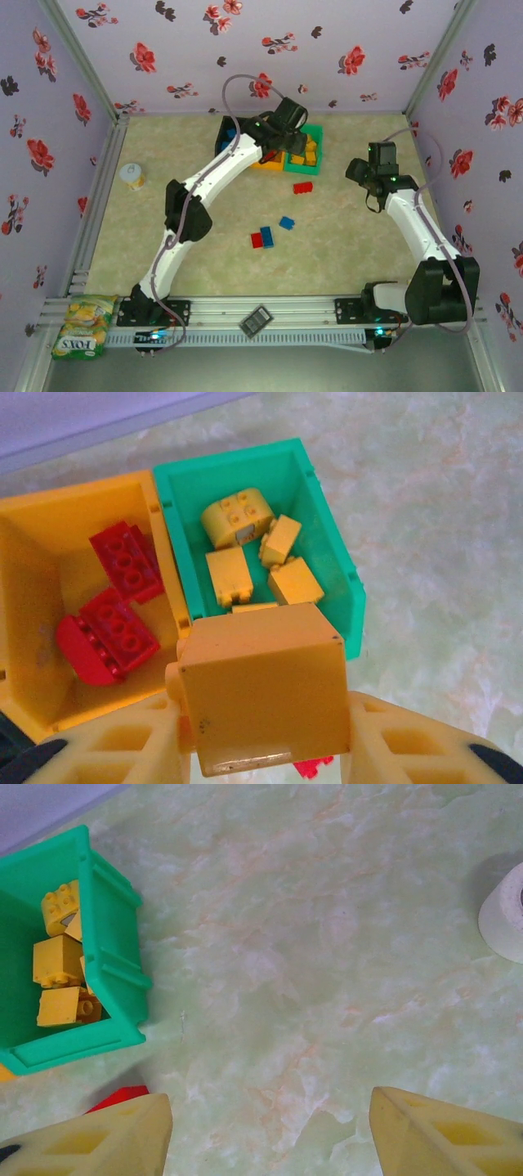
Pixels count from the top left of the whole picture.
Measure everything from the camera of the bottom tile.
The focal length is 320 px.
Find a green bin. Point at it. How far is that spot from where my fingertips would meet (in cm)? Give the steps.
Where the fingertips would meet: pixel (269, 1104), depth ≈ 9.3 cm
Green bin: pixel (111, 948), depth ≈ 25.2 cm
Ahead = object depth − fingertip depth = 25.2 − 9.3 = 15.9 cm
Right of the fingertips ≈ -12.3 cm
Down from the fingertips ≈ -6.2 cm
Distance = √(ahead² + right² + down²) = √(15.9² + (-12.3)² + (-6.2)²) = 21.0 cm
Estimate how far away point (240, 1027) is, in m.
0.265
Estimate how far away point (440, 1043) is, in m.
0.227
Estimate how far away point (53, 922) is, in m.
0.292
